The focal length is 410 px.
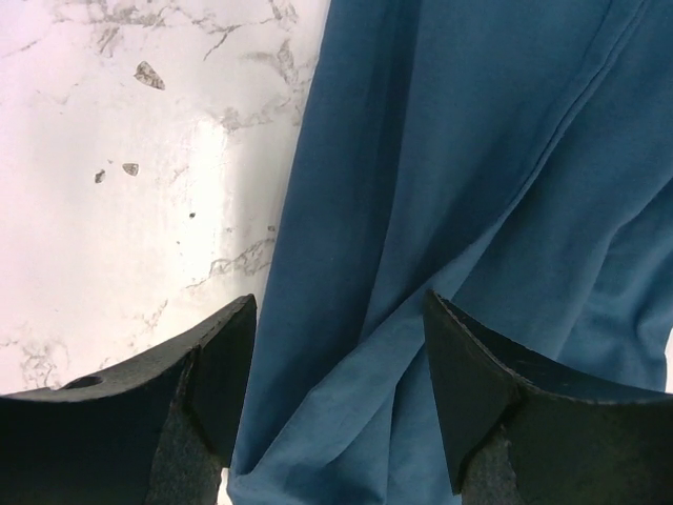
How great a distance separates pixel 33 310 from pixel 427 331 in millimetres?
156

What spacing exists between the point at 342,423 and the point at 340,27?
5.80 inches

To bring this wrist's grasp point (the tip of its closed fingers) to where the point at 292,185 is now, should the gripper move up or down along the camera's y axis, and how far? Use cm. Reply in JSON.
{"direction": "up", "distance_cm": 4.4}

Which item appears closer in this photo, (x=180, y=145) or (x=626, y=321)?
(x=180, y=145)

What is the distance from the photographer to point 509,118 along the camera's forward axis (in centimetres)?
15.3

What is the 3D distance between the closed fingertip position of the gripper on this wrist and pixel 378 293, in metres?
0.02

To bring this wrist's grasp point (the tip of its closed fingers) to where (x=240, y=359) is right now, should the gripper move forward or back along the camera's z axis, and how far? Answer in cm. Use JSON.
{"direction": "back", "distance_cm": 2.2}

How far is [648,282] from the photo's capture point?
17.3cm

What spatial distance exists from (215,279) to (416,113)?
0.10 m

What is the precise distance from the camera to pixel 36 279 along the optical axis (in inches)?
6.32

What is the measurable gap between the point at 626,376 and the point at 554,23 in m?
0.15

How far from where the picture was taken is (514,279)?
0.15 metres

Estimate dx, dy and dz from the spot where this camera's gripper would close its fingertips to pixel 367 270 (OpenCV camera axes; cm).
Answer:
(1.2, -1.2, 1.7)

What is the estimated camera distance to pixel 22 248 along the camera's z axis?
15.7 cm

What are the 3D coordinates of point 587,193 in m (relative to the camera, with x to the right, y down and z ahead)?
(0.087, -0.022, 0.146)

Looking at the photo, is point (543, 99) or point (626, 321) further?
point (626, 321)

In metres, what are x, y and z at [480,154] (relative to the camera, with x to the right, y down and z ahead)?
(0.052, -0.038, 0.155)

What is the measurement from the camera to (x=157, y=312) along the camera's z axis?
16.9 centimetres

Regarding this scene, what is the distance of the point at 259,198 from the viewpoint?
0.16m

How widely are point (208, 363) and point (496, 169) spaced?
121 millimetres

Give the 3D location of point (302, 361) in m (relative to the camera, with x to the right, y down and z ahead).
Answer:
(-0.016, 0.043, 0.167)

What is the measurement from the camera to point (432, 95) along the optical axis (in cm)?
14.9

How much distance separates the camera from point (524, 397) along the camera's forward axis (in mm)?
67

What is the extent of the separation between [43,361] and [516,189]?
20.2 cm

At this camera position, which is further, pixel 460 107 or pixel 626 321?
pixel 626 321
